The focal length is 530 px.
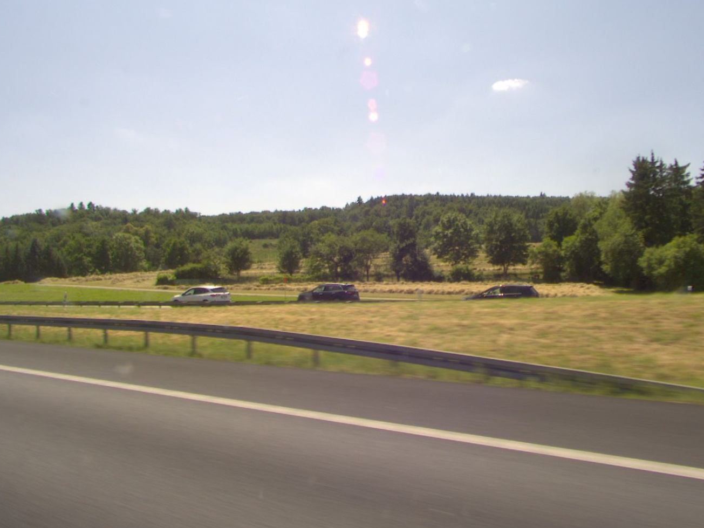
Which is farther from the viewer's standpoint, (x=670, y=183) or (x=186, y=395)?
(x=670, y=183)

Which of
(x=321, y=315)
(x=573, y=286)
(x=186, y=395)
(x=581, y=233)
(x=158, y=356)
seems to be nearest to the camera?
(x=186, y=395)

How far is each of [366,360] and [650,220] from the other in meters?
62.5

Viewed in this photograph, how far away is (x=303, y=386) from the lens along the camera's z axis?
8553 millimetres

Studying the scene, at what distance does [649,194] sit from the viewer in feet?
206

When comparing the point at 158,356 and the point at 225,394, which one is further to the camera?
the point at 158,356

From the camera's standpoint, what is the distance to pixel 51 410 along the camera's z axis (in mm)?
6998

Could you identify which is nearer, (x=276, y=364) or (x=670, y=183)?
(x=276, y=364)

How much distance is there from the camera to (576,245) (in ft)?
248

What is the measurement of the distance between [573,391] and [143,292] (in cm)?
7152

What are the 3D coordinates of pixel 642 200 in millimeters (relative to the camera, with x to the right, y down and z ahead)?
(36701, -7689, 64853)

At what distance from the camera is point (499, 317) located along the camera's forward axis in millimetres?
14712

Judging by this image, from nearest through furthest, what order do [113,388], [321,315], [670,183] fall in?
[113,388]
[321,315]
[670,183]

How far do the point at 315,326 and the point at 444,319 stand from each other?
13.6ft

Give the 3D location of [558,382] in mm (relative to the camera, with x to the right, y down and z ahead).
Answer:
(3352, 1836, 8285)

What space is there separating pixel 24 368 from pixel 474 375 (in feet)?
29.2

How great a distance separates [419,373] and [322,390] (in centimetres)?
260

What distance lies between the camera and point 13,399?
7719 millimetres

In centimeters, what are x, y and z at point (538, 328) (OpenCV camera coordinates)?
(480, 159, 1326)

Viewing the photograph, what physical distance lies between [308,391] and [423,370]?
2817 millimetres

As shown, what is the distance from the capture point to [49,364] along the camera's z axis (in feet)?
37.6

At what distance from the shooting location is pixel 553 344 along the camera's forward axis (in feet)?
40.3

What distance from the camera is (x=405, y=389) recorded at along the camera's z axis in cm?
826
